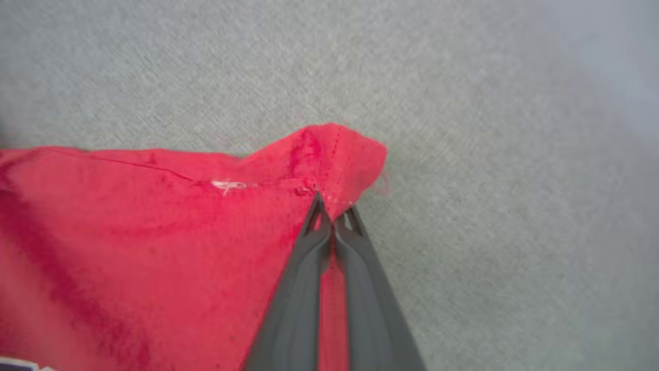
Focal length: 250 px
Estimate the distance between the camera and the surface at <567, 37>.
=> 17.4 cm
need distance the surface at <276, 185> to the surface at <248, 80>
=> 6.3 cm
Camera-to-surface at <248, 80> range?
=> 14.4 cm
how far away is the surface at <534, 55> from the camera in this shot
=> 16.9 cm
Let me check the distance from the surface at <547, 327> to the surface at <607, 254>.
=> 6.7 cm
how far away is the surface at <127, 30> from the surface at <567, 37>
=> 29.3 cm
